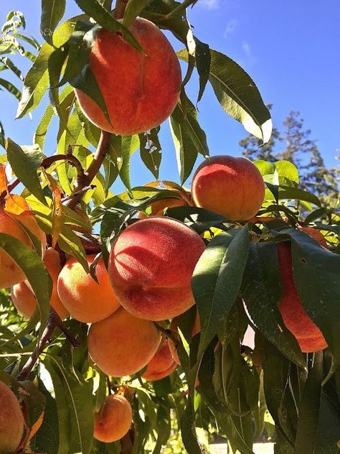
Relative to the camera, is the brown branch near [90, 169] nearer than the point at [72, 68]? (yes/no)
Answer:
No.
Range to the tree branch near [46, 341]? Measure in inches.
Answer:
23.1 in.
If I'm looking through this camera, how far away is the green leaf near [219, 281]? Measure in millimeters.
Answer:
450 mm.
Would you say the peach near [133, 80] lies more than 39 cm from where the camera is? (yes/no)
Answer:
Yes.
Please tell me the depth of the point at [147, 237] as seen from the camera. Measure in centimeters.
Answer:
52.6 cm.
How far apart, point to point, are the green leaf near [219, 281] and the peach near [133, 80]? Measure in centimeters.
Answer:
16.4 cm.
